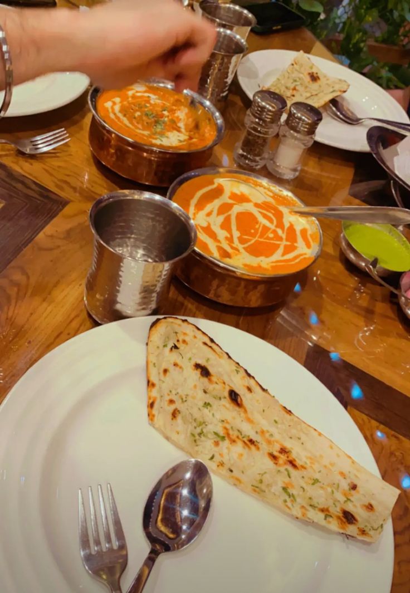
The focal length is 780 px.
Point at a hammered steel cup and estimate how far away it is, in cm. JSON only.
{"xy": [134, 254], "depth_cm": 64.4}
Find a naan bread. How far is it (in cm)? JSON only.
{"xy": [255, 435], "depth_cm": 56.6}
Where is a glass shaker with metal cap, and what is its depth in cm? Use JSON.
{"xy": [259, 129], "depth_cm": 78.7}
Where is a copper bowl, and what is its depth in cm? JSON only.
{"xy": [229, 275], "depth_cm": 63.3}
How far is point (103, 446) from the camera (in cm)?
54.1
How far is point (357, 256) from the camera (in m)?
0.734
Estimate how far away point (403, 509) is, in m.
0.582
